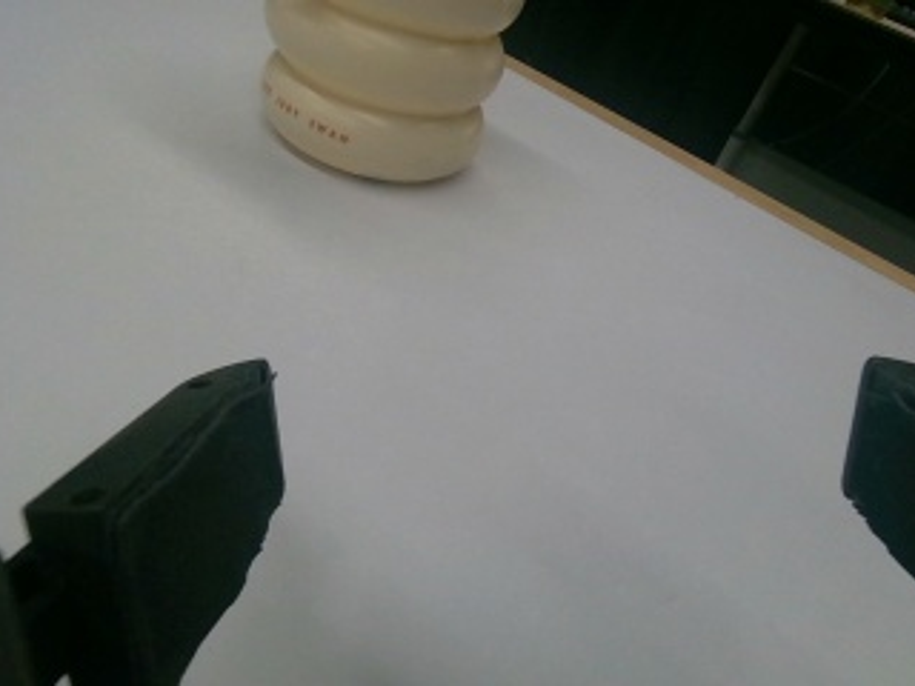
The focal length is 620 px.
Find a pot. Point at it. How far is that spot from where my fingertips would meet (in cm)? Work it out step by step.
Where the fingertips would meet: at (554, 379), depth ≈ 11.2 cm
Pot: at (381, 81), depth ≈ 24.2 cm
Forward = object depth − fingertip depth = 24.2 − 11.2 = 13.0 cm
Right of the fingertips ≈ -5.7 cm
Down from the fingertips ≈ -10.8 cm
Distance = √(forward² + right² + down²) = √(13.0² + (-5.7)² + (-10.8)²) = 17.8 cm
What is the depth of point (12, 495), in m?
0.133
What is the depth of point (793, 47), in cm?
146.4
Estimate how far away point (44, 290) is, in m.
0.177
